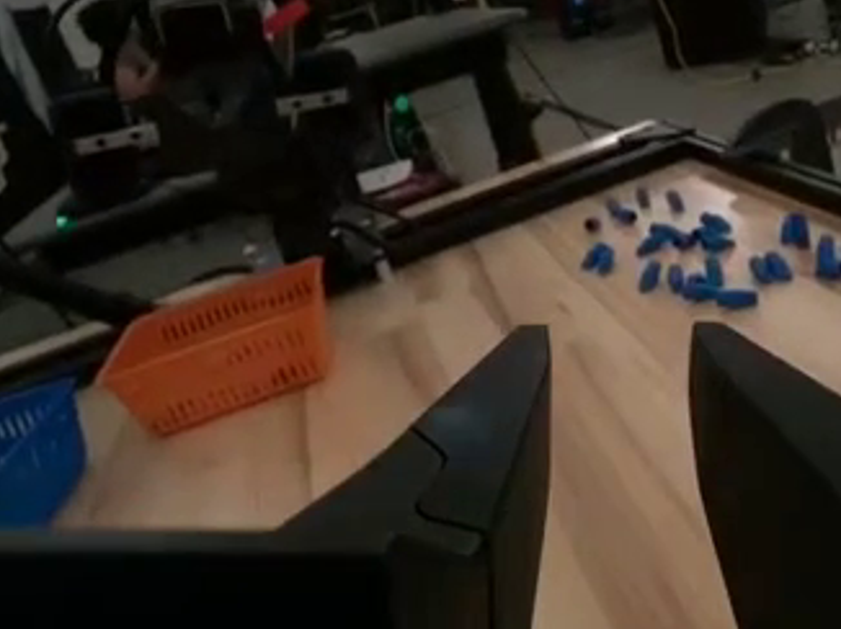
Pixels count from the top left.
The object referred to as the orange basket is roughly 5.7 inches long.
